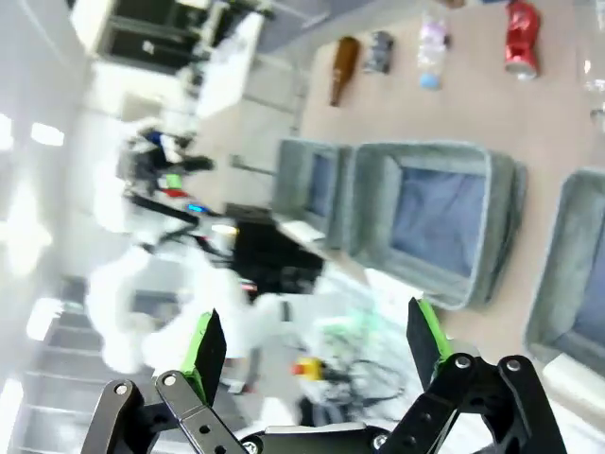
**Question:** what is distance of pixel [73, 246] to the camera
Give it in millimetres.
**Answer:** 4395 mm from the camera.

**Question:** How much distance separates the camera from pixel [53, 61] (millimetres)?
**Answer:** Maybe 2667 mm.

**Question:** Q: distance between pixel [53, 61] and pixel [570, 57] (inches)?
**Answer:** Just about 163.7 in.

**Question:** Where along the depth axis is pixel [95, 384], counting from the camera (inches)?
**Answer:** Close to 117.2 in.

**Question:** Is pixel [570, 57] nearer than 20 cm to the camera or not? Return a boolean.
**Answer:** false

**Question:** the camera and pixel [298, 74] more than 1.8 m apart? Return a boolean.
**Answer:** true

